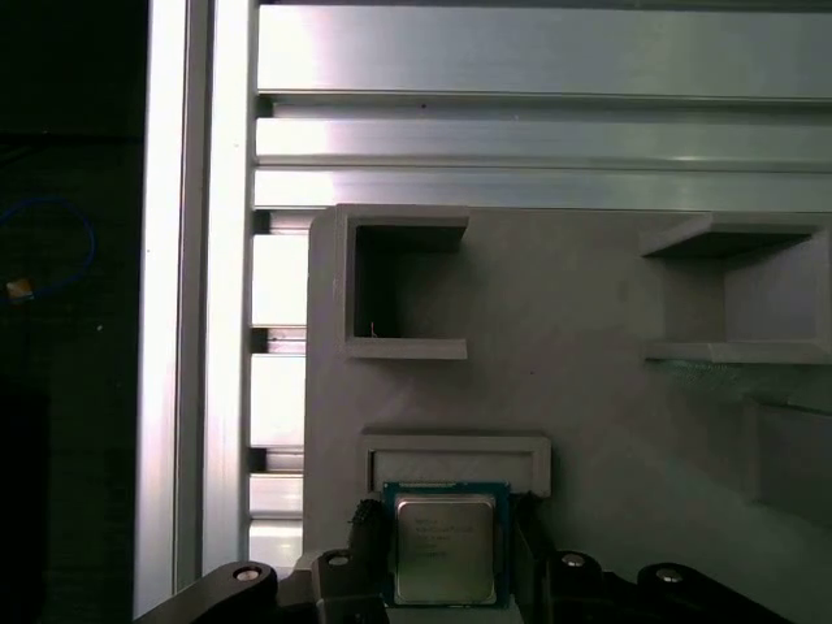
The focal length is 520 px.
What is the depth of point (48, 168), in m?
1.045
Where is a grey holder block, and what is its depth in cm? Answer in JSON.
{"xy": [746, 278], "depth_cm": 15.5}
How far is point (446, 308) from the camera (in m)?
0.169
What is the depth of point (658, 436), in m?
0.167
